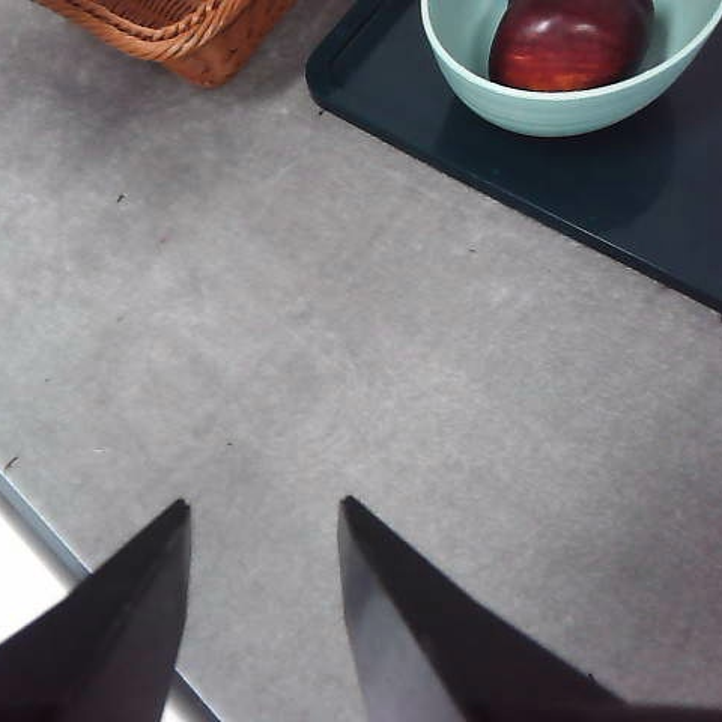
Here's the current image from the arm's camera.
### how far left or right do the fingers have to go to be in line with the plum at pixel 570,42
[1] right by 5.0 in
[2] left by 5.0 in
[1] right by 5.0 in

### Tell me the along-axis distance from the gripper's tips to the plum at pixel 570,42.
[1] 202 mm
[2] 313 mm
[1] 202 mm

